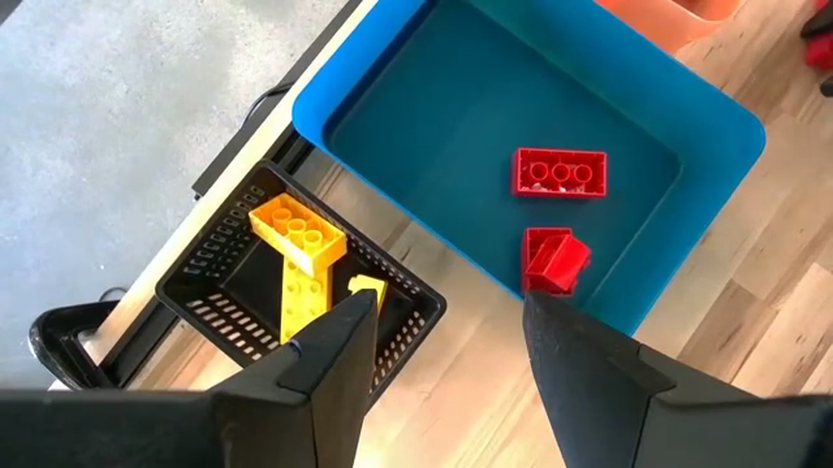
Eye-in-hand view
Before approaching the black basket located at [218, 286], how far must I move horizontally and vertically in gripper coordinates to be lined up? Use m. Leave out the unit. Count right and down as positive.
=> (-0.161, 0.086)
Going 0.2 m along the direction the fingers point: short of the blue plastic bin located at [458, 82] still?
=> yes
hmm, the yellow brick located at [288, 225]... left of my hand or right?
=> left
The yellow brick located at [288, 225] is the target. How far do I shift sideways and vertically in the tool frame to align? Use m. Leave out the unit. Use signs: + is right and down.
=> (-0.101, 0.036)
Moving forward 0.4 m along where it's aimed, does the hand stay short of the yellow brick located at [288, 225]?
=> no
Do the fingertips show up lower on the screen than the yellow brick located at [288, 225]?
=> yes
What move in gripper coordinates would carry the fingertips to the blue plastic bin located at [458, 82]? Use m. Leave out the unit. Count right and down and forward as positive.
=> (0.020, -0.058, 0.260)
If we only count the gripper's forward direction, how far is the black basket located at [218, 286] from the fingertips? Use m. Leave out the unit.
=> 0.185
